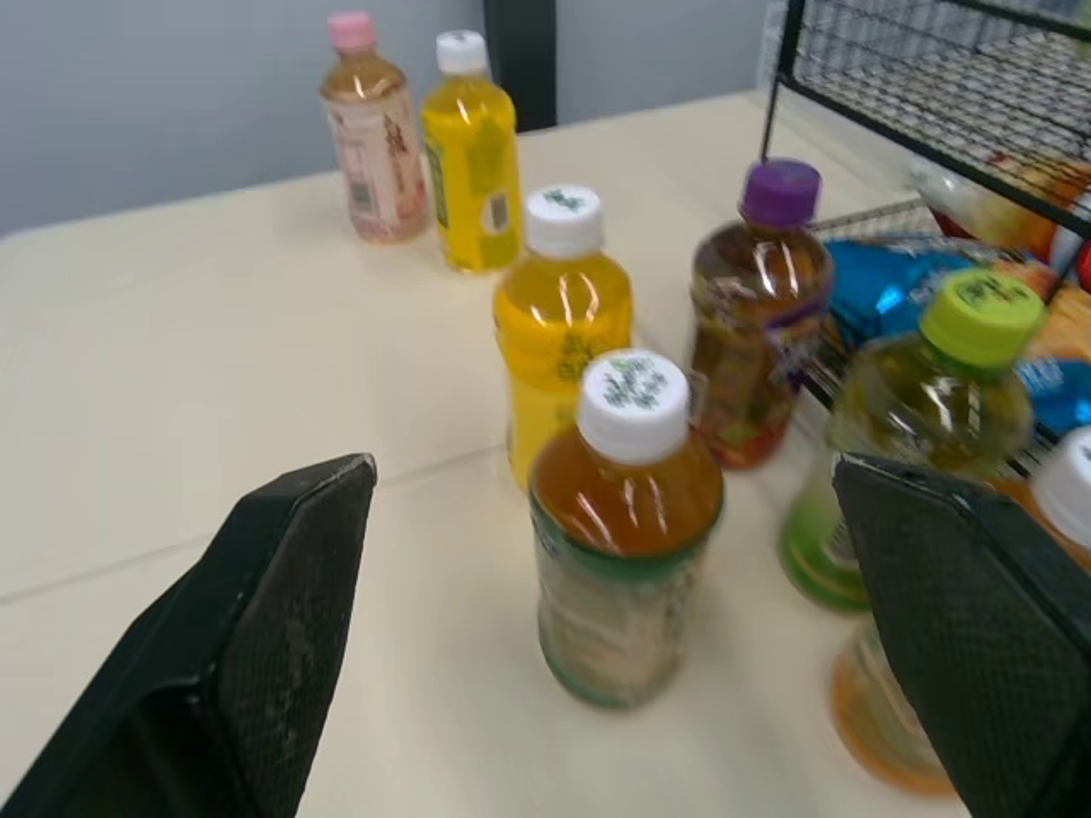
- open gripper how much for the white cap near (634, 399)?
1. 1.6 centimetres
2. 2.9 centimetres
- 2. 2.9 centimetres
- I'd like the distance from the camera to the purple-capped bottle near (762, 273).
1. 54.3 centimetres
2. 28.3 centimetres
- 2. 28.3 centimetres
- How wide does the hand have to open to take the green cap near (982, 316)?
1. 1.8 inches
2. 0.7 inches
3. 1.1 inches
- 3. 1.1 inches
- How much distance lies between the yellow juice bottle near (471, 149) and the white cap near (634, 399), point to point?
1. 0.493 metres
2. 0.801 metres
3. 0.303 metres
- 3. 0.303 metres
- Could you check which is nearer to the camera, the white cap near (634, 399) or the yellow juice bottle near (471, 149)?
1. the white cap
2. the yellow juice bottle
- 1. the white cap
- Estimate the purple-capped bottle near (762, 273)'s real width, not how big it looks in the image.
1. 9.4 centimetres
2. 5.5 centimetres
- 2. 5.5 centimetres
